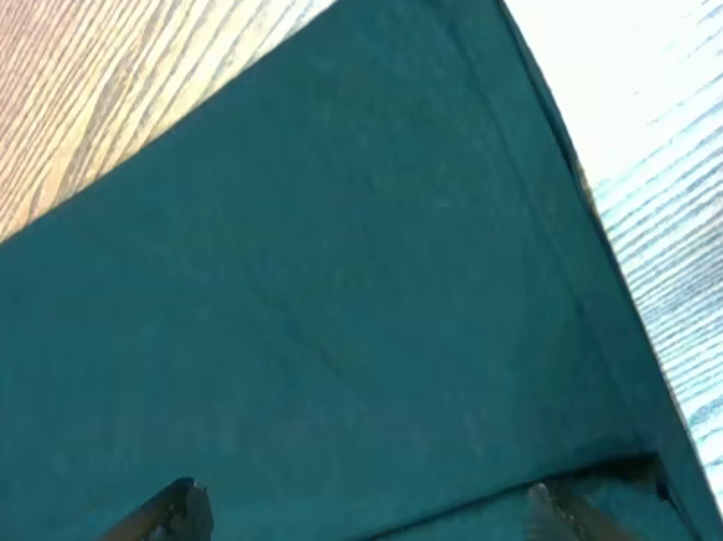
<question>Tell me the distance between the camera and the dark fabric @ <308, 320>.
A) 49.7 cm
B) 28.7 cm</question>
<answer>B</answer>
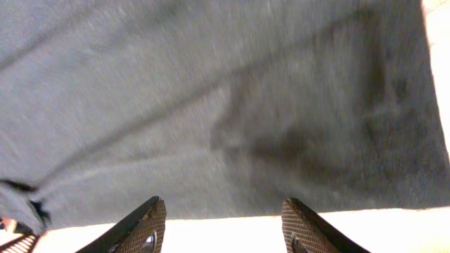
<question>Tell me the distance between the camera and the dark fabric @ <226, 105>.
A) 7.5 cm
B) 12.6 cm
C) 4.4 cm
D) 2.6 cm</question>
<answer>B</answer>
